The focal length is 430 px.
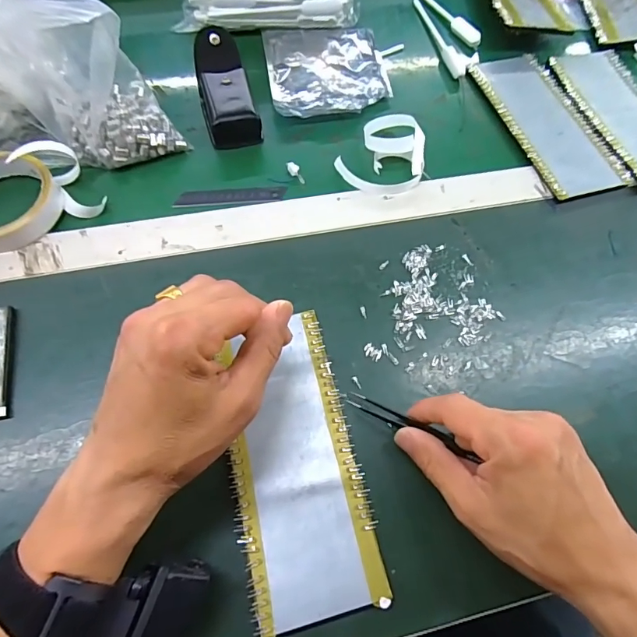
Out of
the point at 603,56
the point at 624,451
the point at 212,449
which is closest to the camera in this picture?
the point at 212,449

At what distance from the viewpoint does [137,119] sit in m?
0.39

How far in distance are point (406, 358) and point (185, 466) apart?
0.611 ft

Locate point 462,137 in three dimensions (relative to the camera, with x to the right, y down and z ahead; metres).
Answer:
(0.147, -0.185, 0.444)

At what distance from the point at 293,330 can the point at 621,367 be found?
0.26 meters

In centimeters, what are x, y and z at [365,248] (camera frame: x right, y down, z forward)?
(4.1, -6.2, 38.0)

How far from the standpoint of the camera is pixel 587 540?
0.735ft

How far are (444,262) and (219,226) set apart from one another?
198mm

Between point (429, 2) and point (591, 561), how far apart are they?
59.4 centimetres

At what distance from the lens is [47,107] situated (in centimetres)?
37.9

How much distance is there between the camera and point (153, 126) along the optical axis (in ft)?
1.29

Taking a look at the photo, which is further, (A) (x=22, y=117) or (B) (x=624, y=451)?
(A) (x=22, y=117)

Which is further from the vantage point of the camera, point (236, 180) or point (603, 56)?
point (603, 56)

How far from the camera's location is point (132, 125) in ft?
1.26

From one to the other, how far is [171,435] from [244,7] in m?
0.46

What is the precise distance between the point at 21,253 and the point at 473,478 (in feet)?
1.24

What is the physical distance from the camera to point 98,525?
0.666 ft

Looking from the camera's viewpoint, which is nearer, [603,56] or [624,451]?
[624,451]

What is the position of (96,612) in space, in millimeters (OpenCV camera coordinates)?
(-104, 138, 204)

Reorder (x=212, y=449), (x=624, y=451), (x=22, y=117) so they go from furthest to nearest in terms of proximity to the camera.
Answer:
(x=22, y=117) → (x=624, y=451) → (x=212, y=449)

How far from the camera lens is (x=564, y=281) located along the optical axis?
0.38m

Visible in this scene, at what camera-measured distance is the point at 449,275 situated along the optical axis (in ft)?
1.23

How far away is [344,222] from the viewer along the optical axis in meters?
0.39
